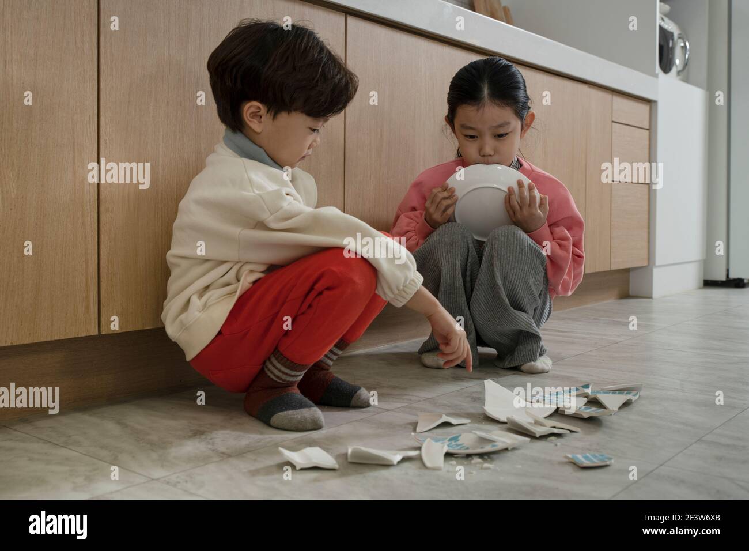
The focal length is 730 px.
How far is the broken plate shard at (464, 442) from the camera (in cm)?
96.4
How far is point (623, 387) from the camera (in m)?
1.262
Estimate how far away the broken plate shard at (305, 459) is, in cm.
89.5
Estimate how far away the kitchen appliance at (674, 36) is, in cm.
311.7
